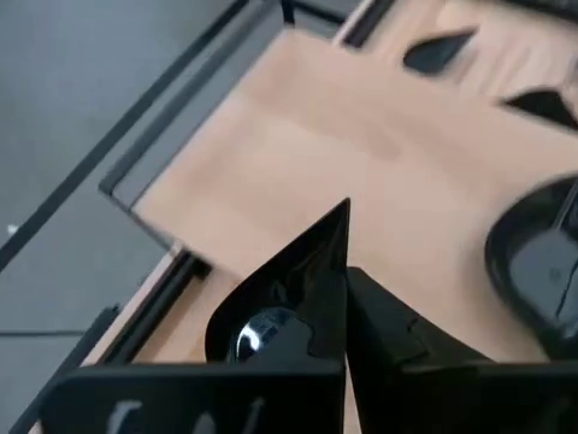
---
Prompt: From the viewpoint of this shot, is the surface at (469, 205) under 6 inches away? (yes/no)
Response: No.

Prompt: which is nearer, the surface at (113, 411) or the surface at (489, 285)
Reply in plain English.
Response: The surface at (113, 411).

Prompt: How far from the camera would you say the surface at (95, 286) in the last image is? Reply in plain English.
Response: 53.7 inches from the camera.

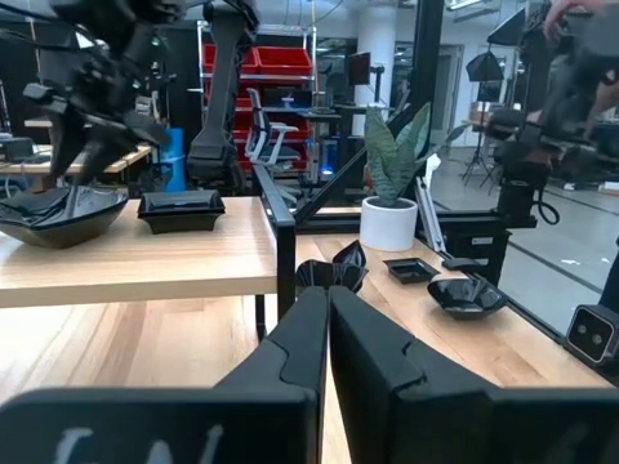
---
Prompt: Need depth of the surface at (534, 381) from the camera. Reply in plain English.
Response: Roughly 15.6 inches.

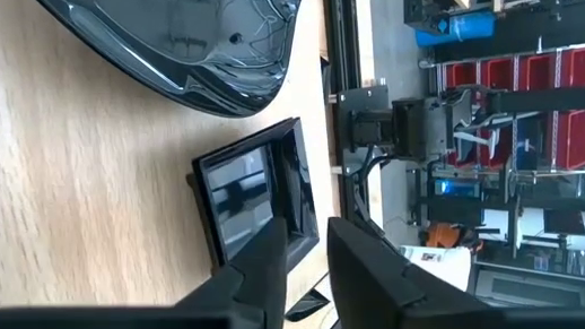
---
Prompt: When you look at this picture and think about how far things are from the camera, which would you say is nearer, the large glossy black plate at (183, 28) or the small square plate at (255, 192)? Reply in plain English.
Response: The large glossy black plate is the nearer one.

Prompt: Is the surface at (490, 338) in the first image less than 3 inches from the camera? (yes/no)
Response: No.

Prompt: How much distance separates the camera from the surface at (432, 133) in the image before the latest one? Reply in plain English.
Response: Maybe 27.4 inches.

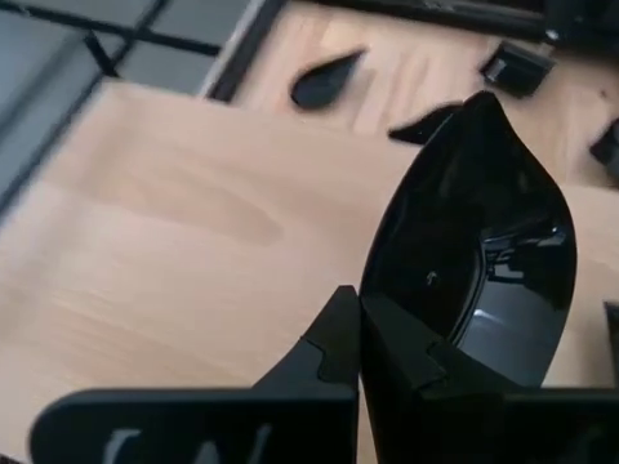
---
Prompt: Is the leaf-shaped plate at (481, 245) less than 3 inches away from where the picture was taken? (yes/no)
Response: No.

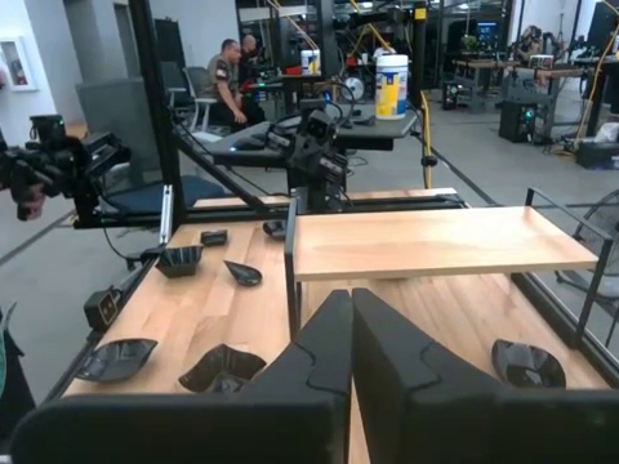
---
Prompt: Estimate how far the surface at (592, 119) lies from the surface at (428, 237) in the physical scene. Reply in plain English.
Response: Somewhere around 177.3 inches.

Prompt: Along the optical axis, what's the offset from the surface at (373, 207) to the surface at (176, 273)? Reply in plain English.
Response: Estimated -9.9 inches.

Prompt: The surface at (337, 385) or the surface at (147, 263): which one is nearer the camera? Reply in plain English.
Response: The surface at (337, 385) is in front.

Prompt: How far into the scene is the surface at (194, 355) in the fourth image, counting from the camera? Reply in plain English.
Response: Approximately 7.2 inches.

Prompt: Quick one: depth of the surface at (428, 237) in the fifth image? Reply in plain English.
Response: Estimated at 23.8 inches.

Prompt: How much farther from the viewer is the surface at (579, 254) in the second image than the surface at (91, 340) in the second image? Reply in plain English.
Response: Approximately 97.0 inches.

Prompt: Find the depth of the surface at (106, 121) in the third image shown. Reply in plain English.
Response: Close to 4.2 inches.

